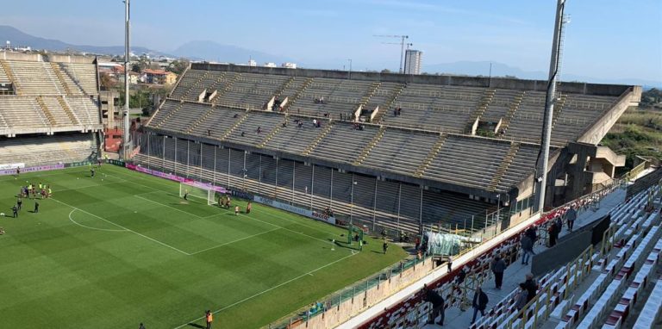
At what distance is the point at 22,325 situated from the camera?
21594 millimetres

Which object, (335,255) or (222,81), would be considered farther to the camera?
(222,81)

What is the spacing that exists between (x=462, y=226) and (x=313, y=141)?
17585mm

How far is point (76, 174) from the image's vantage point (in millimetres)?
51844

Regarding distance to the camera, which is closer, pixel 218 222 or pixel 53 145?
pixel 218 222

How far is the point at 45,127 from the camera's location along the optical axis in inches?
2153

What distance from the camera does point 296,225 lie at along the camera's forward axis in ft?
127

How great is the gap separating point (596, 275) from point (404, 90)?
127 feet

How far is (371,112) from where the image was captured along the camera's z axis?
51156mm

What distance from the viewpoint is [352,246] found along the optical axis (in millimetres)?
34500

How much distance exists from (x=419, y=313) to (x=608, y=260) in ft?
20.4

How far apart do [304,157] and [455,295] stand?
28389mm

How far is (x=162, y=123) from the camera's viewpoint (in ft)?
201

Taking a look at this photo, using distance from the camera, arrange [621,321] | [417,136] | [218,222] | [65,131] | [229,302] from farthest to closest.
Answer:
[65,131], [417,136], [218,222], [229,302], [621,321]

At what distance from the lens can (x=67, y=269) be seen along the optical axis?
91.2ft

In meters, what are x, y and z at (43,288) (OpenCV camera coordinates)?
(-14.00, 6.02, 25.39)

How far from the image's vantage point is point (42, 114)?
55.9 meters

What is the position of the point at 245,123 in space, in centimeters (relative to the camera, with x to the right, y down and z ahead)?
(-902, -431, 5484)

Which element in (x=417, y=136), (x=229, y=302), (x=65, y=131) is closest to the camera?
(x=229, y=302)

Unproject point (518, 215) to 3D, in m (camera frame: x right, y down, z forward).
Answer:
(11.83, 3.24, 32.91)

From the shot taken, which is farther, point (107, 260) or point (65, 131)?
point (65, 131)

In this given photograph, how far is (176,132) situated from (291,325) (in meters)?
41.2

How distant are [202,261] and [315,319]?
11448 mm
